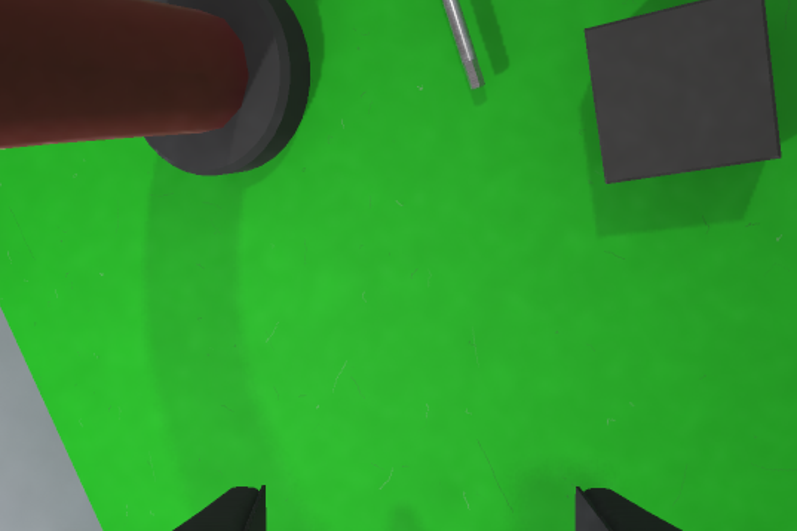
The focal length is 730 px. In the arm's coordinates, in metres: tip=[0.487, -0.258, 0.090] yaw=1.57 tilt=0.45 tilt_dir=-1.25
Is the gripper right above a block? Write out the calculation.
Block: pixel (684, 89)
Where the gripper would land: (558, 319)
Offset right in the picture ≈ 0.040 m
Offset up in the picture ≈ 0.086 m
Picture right, in the arm's axes = (cos(yaw), sin(yaw)) = (cos(1.57), sin(1.57)) = (0.001, 1.000)
Picture up, in the arm's axes = (-sin(yaw), cos(yaw)) = (-1.000, 0.001)
Move = offset right · picture right + offset up · picture up = 0.040 · (0.001, 1.000) + 0.086 · (-1.000, 0.001) = (-0.086, 0.040) m
Target = tip + move = (0.487, -0.258) + (-0.086, 0.040) = (0.401, -0.218) m
Length of the move = √((-0.086)² + 0.040²) = 0.095 m
Lined up (within 0.02 m)? 0.095 ≥ 0.02, so no
